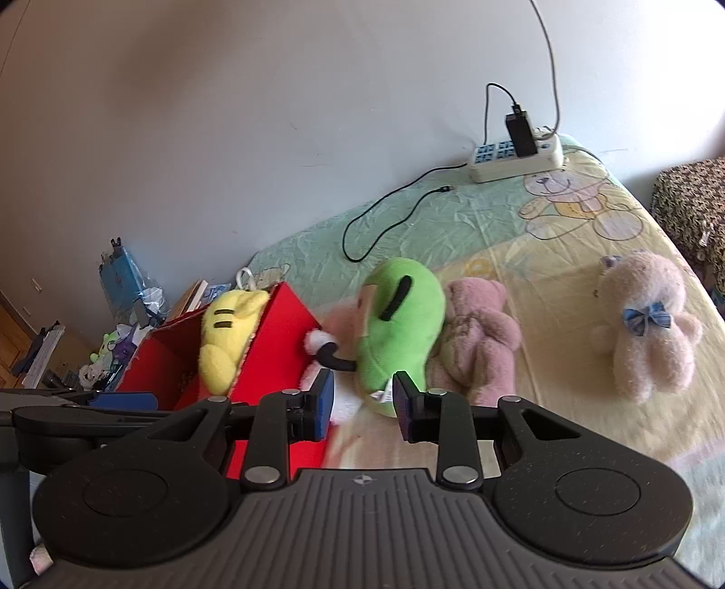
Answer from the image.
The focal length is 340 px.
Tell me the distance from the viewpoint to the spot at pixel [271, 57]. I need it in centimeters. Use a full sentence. The spot at pixel [271, 57] sits 51.9 cm from the camera.
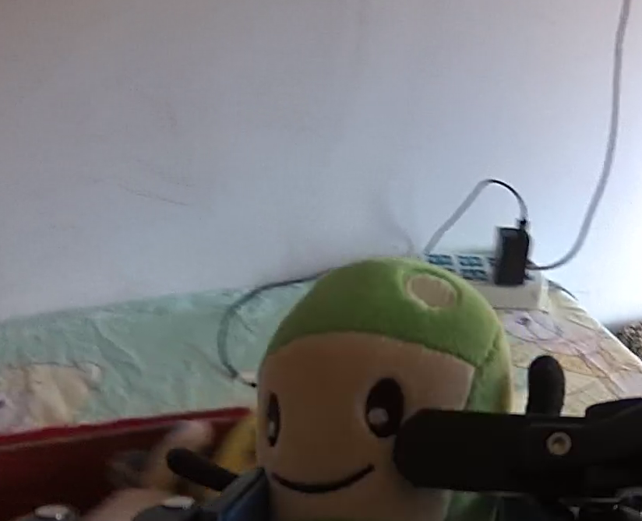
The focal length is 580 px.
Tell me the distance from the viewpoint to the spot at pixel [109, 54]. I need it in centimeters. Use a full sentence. The spot at pixel [109, 54] sits 60.4 cm from the camera.
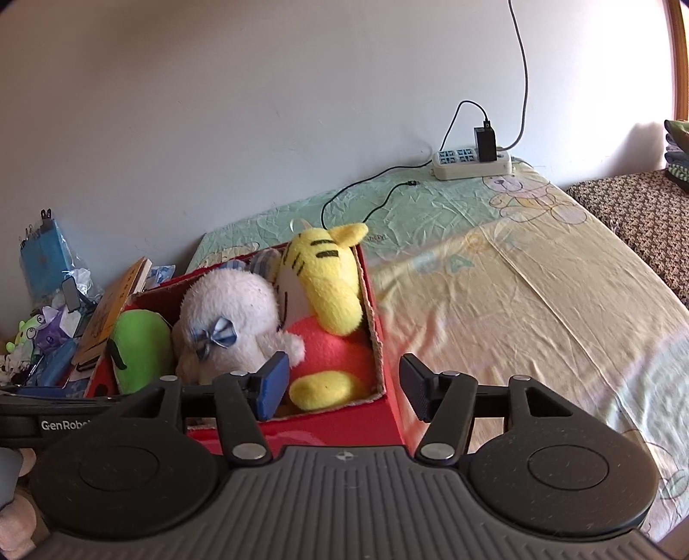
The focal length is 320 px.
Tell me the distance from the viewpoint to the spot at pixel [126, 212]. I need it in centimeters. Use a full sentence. The spot at pixel [126, 212] sits 66.8 cm from the camera.
